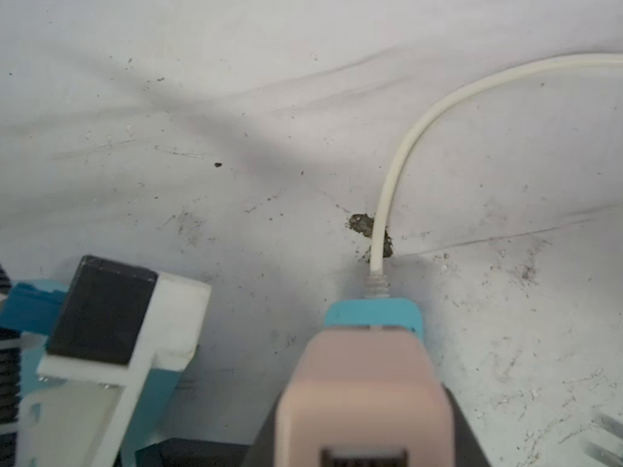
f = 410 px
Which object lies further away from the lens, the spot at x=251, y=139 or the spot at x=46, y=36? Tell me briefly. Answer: the spot at x=46, y=36
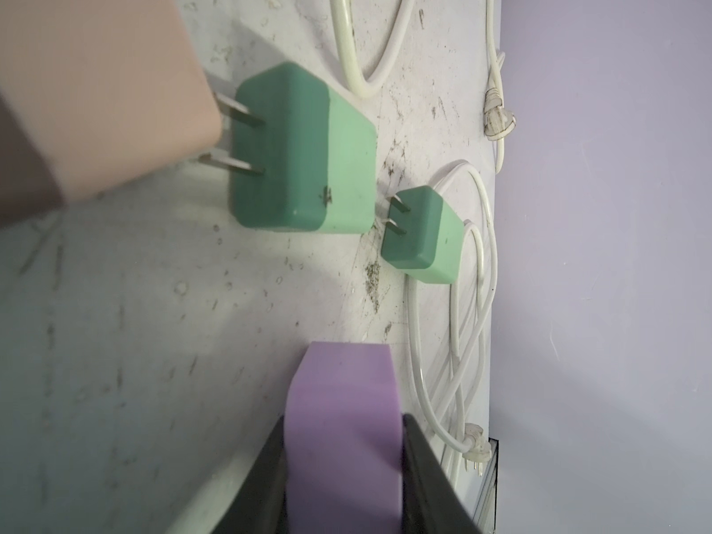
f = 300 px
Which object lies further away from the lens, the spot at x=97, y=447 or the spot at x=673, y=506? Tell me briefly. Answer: the spot at x=673, y=506
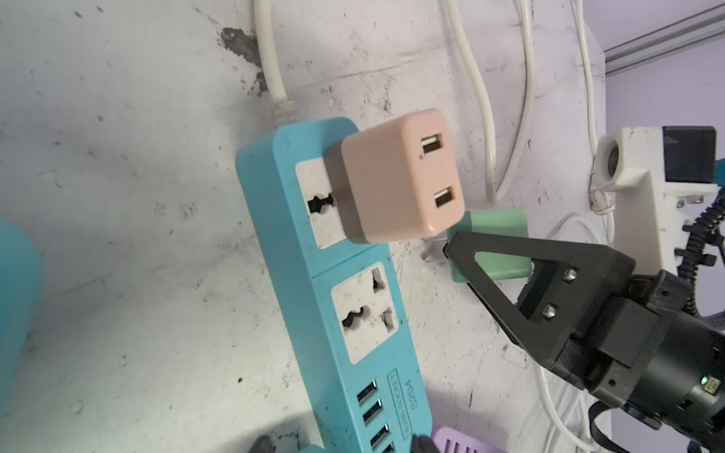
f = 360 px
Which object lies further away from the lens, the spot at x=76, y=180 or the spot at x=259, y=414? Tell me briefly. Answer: the spot at x=259, y=414
